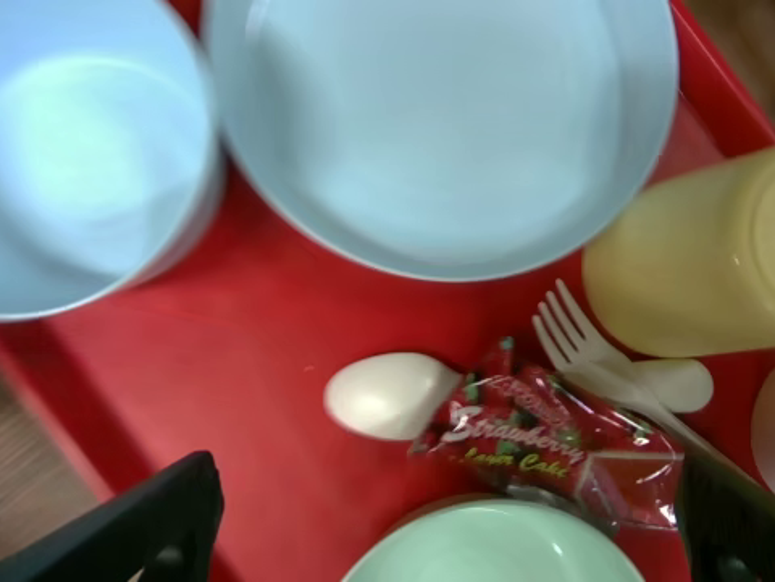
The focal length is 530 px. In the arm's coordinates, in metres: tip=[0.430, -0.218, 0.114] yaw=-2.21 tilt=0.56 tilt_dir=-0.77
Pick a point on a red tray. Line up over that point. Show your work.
Red tray: pixel (188, 366)
Going straight down, the gripper lands at: (426, 405)
Offset right in the image ≈ -0.094 m
Offset up in the image ≈ 0.014 m
Image right, in the arm's axes = (cos(yaw), sin(yaw)) = (cos(-2.21), sin(-2.21)) = (-0.597, -0.803)
Image up, in the arm's axes = (-sin(yaw), cos(yaw)) = (0.803, -0.597)
Move = offset right * image right + offset up * image up = -0.094 * (-0.597, -0.803) + 0.014 * (0.803, -0.597) = (0.067, 0.067) m
Target = tip + move = (0.430, -0.218) + (0.067, 0.067) = (0.497, -0.151) m
Length of the move = sqrt(0.067^2 + 0.067^2) = 0.095 m
Already lined up (within 0.02 m)? 0.095 >= 0.02, so no
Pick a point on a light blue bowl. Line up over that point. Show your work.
Light blue bowl: pixel (446, 126)
Going straight down, the gripper lands at: (426, 405)
Offset right in the image ≈ 0.007 m
Offset up in the image ≈ 0.113 m
Image right, in the arm's axes = (cos(yaw), sin(yaw)) = (cos(-2.21), sin(-2.21)) = (-0.597, -0.803)
Image up, in the arm's axes = (-sin(yaw), cos(yaw)) = (0.803, -0.597)
Move = offset right * image right + offset up * image up = 0.007 * (-0.597, -0.803) + 0.113 * (0.803, -0.597) = (0.087, -0.073) m
Target = tip + move = (0.430, -0.218) + (0.087, -0.073) = (0.517, -0.291) m
Length of the move = sqrt(0.087^2 + (-0.073)^2) = 0.114 m
Already lined up (within 0.02 m)? 0.114 >= 0.02, so no
